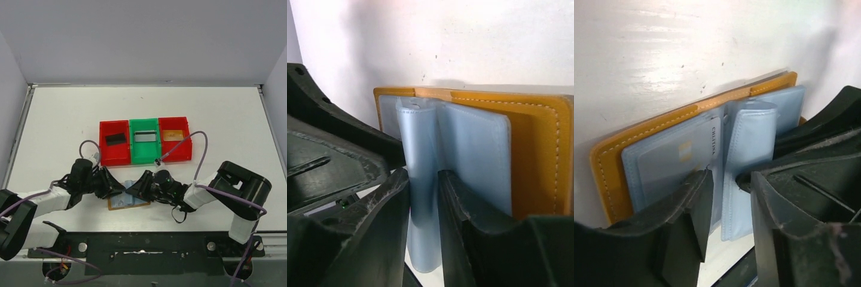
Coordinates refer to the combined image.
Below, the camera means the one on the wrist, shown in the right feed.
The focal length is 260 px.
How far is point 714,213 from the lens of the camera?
0.580 feet

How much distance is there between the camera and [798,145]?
0.182 meters

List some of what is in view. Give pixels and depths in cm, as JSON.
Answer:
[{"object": "card", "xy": [682, 158], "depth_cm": 13.6}]

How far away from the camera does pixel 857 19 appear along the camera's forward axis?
0.906ft

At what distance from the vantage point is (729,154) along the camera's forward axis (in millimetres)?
153

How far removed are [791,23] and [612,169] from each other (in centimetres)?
15.0

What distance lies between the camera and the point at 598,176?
106mm

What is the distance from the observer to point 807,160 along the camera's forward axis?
0.153 metres

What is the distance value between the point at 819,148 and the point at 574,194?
13.4 cm

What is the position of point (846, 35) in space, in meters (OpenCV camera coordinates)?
(0.138, -0.116, 0.267)

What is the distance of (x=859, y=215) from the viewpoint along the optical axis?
0.166 m

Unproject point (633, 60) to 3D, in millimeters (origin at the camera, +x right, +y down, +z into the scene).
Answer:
(-33, -32, 104)

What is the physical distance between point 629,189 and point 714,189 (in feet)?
0.196

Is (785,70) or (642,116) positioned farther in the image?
(785,70)

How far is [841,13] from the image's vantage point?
235 mm

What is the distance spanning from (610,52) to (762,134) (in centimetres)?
9.1

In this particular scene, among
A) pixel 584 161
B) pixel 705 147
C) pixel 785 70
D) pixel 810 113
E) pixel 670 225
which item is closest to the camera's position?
pixel 670 225

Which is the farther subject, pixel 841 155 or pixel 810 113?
pixel 810 113
